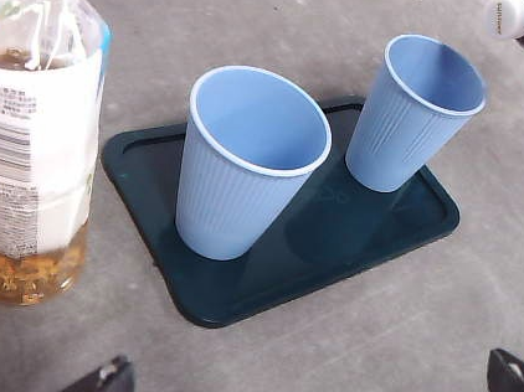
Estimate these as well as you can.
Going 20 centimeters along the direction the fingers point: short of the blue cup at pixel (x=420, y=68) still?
Yes.

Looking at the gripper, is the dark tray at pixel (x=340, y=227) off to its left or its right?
right

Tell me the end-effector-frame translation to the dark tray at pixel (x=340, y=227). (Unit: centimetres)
Shift 2.1 centimeters right, 7.7 centimeters down and 30.6 centimeters forward.

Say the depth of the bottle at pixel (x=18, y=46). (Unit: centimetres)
Approximately 19.6 centimeters.

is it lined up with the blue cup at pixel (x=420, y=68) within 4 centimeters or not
No.

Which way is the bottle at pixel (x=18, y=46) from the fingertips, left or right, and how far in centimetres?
10.3 centimeters left, more or less.

